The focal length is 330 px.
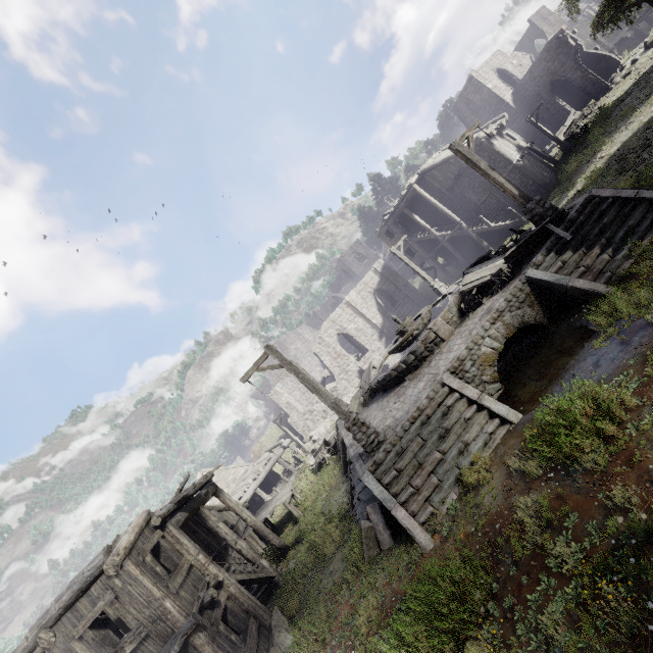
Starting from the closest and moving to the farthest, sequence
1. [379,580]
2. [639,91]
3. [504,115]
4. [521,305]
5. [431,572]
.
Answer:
[431,572] → [379,580] → [521,305] → [639,91] → [504,115]

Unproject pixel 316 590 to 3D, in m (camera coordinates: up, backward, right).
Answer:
(-8.37, -10.36, -0.31)

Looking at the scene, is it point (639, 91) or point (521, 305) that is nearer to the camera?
point (521, 305)

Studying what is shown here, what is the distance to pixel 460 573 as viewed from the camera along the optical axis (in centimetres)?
616

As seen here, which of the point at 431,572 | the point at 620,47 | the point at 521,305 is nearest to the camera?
the point at 431,572

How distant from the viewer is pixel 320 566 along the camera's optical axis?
11.2m

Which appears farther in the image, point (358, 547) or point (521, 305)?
point (521, 305)

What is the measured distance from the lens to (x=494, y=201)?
1064 inches

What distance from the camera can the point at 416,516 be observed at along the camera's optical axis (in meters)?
8.19

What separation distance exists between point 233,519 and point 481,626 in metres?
16.3

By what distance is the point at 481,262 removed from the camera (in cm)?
1480

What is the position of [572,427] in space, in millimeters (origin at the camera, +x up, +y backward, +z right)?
(-1847, -6000, 4528)

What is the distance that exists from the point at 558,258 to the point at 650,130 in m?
12.7

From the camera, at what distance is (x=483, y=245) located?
90.3 ft

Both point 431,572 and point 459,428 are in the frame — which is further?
point 459,428

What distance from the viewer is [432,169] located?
28.7m

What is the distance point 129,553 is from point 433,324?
40.2 feet

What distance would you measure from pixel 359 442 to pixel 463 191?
25969 millimetres

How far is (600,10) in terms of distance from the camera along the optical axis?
902 inches

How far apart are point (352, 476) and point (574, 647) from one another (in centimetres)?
886

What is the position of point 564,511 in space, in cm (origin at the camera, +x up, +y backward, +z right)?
(-300, -528, 385)

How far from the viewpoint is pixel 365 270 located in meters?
63.1

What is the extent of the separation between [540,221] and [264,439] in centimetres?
4109
